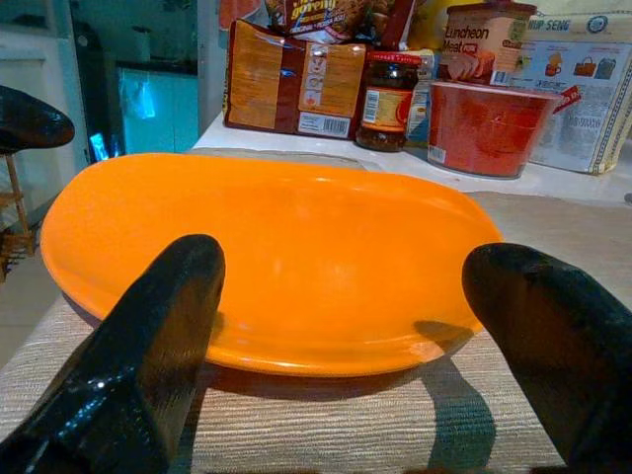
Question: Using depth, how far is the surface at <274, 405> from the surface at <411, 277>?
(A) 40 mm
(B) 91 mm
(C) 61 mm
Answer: (B)

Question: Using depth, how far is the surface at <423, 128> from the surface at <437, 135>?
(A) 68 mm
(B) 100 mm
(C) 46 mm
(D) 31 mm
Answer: (B)

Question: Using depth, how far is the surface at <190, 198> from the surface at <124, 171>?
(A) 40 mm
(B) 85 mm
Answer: (A)

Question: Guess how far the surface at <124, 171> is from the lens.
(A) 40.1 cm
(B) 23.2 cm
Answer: (B)

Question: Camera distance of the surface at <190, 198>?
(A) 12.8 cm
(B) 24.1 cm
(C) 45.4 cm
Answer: (B)

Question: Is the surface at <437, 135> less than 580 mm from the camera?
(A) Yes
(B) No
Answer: (A)

